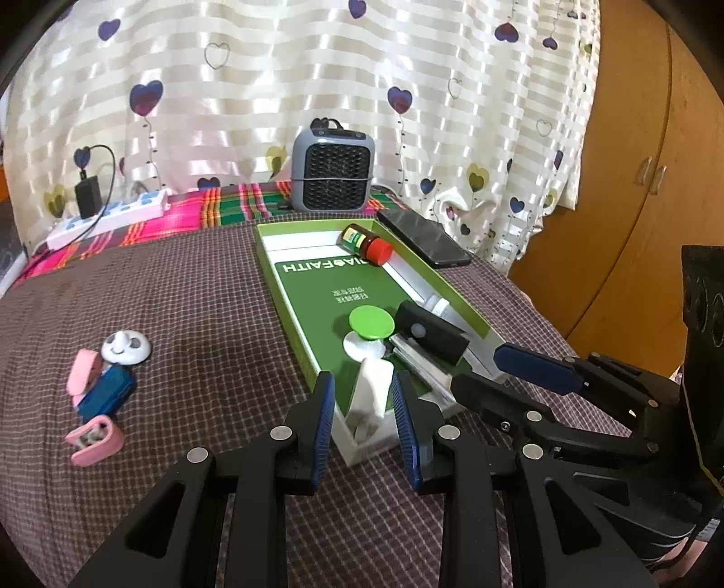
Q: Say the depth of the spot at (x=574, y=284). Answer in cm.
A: 71.4 cm
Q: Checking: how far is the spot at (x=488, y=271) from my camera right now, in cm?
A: 34.5 cm
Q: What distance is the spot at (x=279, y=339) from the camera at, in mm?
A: 210 mm
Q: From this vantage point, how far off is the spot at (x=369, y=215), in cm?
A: 41.7 cm
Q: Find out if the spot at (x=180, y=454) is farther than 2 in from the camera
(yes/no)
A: Yes
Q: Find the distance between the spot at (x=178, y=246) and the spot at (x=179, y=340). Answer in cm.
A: 16.4 cm
